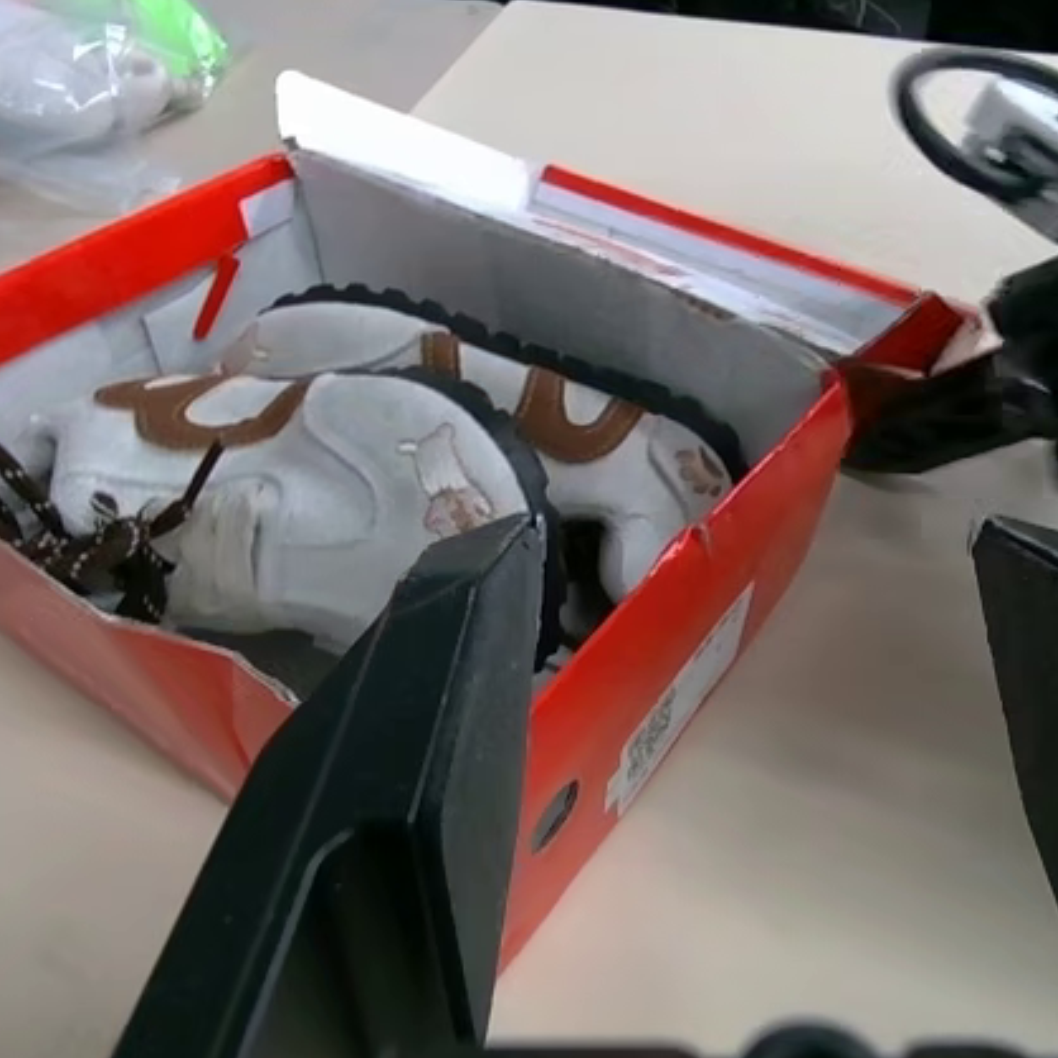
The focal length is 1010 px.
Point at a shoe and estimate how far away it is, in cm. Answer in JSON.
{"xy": [342, 472], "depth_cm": 22.0}
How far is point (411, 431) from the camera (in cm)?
22.1
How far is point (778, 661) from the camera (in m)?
0.278
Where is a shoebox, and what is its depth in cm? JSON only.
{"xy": [608, 277], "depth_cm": 27.5}
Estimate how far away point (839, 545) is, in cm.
31.1
